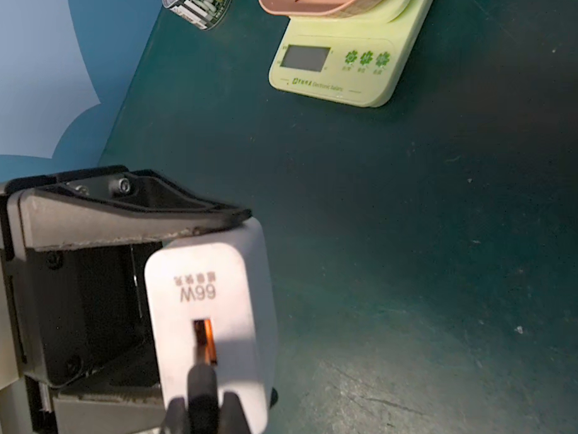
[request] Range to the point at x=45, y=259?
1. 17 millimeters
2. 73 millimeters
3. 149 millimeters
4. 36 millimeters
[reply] 3.
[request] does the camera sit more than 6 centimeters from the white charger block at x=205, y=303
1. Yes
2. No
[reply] 1.
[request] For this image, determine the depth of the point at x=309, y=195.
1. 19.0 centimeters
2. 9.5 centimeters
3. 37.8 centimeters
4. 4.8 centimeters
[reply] 3.
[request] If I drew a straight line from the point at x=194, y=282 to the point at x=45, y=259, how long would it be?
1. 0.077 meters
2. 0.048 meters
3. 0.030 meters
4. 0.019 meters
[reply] 1.
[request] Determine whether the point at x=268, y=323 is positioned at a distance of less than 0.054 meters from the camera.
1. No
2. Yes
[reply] 1.
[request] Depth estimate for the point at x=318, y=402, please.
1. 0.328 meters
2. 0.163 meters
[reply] 1.
